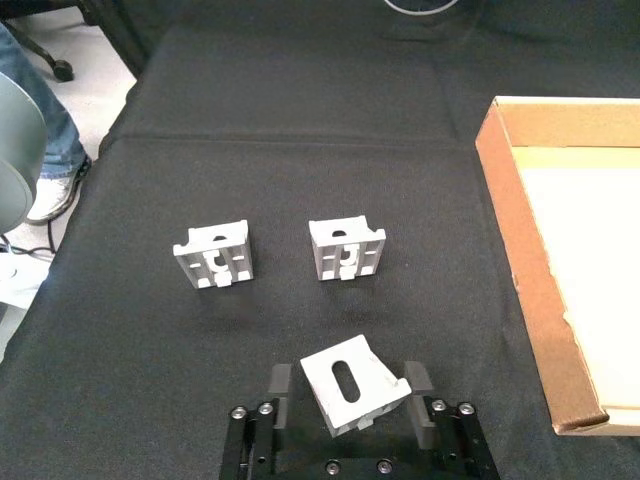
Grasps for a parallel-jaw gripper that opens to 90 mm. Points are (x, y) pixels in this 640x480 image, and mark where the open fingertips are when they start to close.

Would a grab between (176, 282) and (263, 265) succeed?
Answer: Yes

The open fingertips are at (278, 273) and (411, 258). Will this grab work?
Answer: Yes

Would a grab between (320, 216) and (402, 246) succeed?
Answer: No

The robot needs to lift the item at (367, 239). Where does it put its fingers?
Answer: [[298, 283], [392, 252]]

